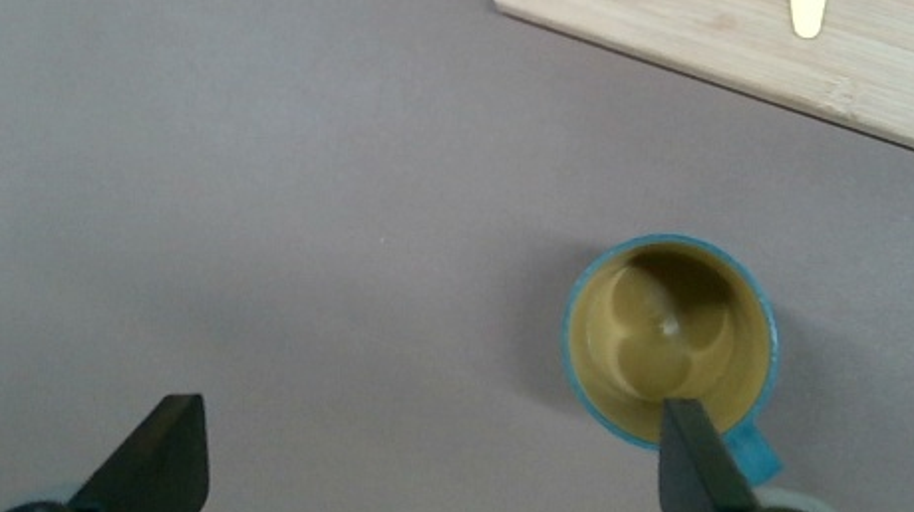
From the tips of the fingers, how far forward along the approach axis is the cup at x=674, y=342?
216 mm
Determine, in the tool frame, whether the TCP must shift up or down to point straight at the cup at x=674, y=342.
Down
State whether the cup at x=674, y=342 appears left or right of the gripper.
Right
